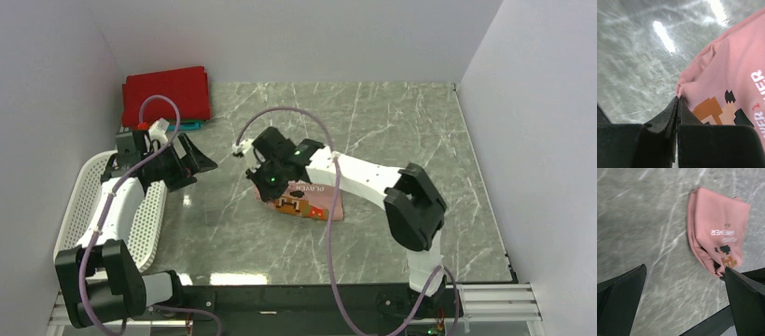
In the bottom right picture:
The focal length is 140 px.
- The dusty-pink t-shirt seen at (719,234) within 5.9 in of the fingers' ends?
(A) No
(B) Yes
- A
